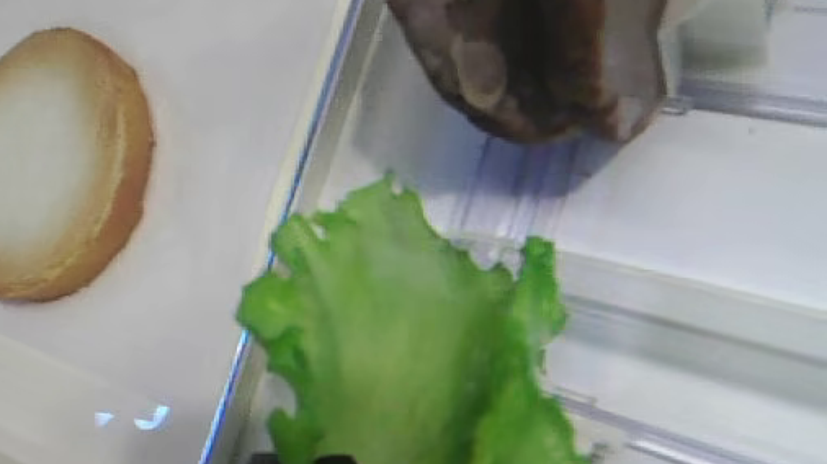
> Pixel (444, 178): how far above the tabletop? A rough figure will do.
0 cm
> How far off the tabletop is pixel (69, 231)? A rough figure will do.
2 cm
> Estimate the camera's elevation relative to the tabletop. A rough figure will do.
21 cm
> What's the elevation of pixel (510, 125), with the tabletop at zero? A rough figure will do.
4 cm
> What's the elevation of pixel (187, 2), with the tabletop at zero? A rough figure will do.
0 cm
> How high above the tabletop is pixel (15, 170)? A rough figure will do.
2 cm
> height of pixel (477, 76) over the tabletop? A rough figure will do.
6 cm
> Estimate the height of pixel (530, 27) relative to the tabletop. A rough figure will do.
6 cm
